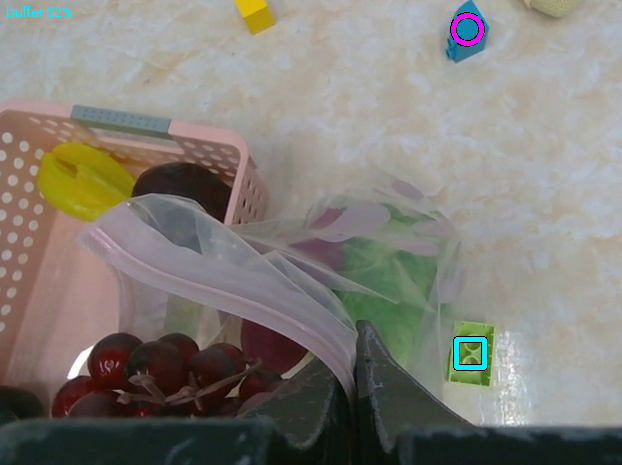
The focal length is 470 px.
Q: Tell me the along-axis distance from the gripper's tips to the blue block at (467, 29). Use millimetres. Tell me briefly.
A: The blue block at (467, 29) is 323 mm ahead.
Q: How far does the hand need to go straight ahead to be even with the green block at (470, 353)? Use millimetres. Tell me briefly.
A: 102 mm.
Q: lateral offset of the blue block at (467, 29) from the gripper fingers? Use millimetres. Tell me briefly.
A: Just about 88 mm to the right.
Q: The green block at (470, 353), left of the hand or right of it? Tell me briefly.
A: I'd say right.
